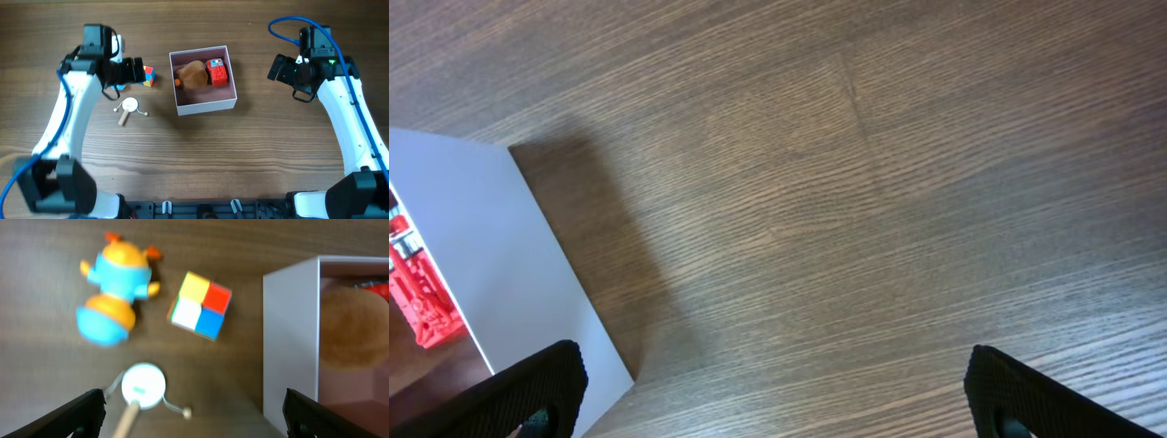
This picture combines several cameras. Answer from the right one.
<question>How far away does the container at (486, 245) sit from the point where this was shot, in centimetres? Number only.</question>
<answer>22.1</answer>
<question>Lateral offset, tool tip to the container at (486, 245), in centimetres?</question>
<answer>16.4 left</answer>
